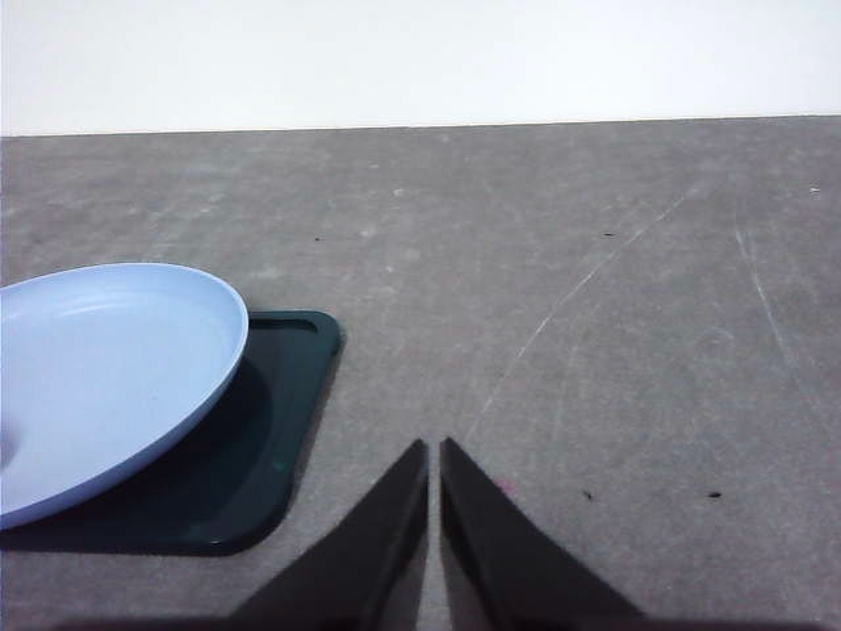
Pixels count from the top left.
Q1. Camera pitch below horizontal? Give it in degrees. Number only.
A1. 34

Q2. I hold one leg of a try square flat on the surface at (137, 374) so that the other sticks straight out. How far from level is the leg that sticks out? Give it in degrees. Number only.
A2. 88

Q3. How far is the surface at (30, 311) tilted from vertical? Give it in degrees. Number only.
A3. 53

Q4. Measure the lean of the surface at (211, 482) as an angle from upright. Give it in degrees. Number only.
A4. 89

